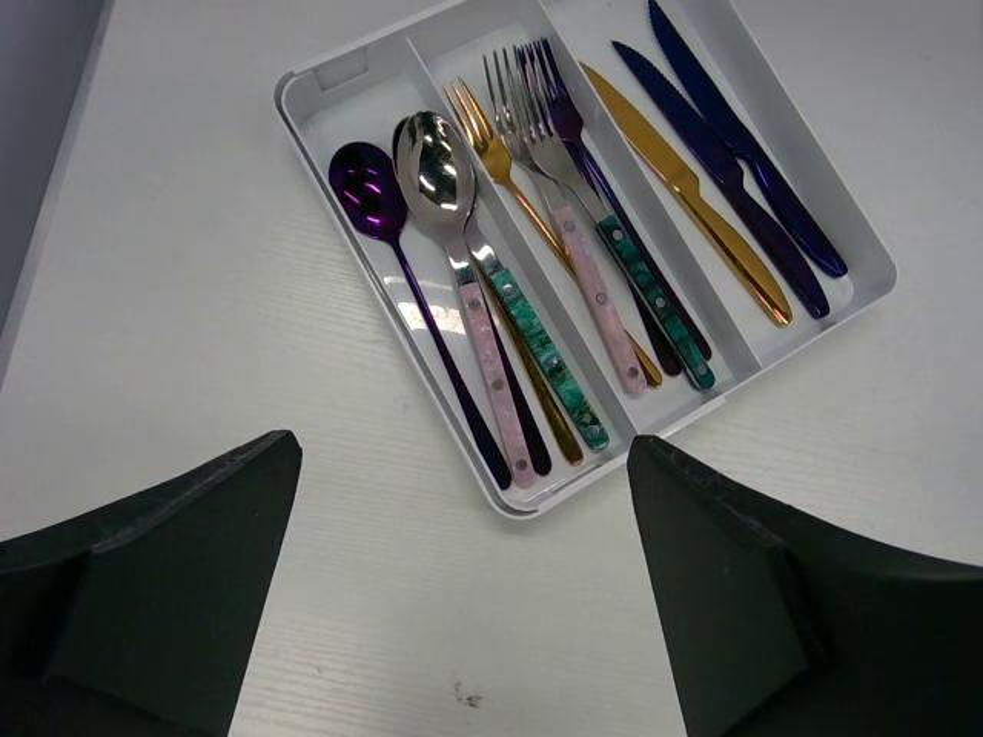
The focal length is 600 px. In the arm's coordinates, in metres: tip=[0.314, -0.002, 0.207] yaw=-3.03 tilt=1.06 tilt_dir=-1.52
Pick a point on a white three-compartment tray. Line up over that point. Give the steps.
White three-compartment tray: at (343, 99)
Going straight down, the gripper lands at: (440, 466)
Gap right in the image ≈ -0.062 m
Gap up in the image ≈ 0.214 m
Image right, in the arm's axes = (cos(yaw), sin(yaw)) = (cos(-3.03), sin(-3.03)) = (-0.994, -0.111)
Image up, in the arm's axes = (-sin(yaw), cos(yaw)) = (0.111, -0.994)
Move = gap right × image right + gap up × image up = -0.062 × (-0.994, -0.111) + 0.214 × (0.111, -0.994) = (0.085, -0.206) m
Target = tip + move = (0.314, -0.002) + (0.085, -0.206) = (0.399, -0.208) m
Distance to move = √(0.085² + (-0.206)²) = 0.223 m
Lined up before the move (within 0.02 m)? 0.223 ≥ 0.02, so no
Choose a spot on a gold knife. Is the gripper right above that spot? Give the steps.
Gold knife: at (642, 137)
Going straight down, the gripper lands at: (440, 466)
Gap right in the image ≈ 0.120 m
Gap up in the image ≈ 0.201 m
Image right, in the arm's axes = (cos(yaw), sin(yaw)) = (cos(-3.03), sin(-3.03)) = (-0.994, -0.111)
Image up, in the arm's axes = (-sin(yaw), cos(yaw)) = (0.111, -0.994)
Move = gap right × image right + gap up × image up = 0.120 × (-0.994, -0.111) + 0.201 × (0.111, -0.994) = (-0.097, -0.213) m
Target = tip + move = (0.314, -0.002) + (-0.097, -0.213) = (0.217, -0.215) m
Distance to move = √((-0.097)² + (-0.213)²) = 0.234 m
Lined up (within 0.02 m)? 0.234 ≥ 0.02, so no
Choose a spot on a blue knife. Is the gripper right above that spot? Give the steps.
Blue knife: at (684, 118)
Going straight down, the gripper lands at: (440, 466)
Gap right in the image ≈ 0.147 m
Gap up in the image ≈ 0.216 m
Image right, in the arm's axes = (cos(yaw), sin(yaw)) = (cos(-3.03), sin(-3.03)) = (-0.994, -0.111)
Image up, in the arm's axes = (-sin(yaw), cos(yaw)) = (0.111, -0.994)
Move = gap right × image right + gap up × image up = 0.147 × (-0.994, -0.111) + 0.216 × (0.111, -0.994) = (-0.122, -0.231) m
Target = tip + move = (0.314, -0.002) + (-0.122, -0.231) = (0.192, -0.233) m
Distance to move = √((-0.122)² + (-0.231)²) = 0.261 m
Lined up (within 0.02 m)? 0.261 ≥ 0.02, so no
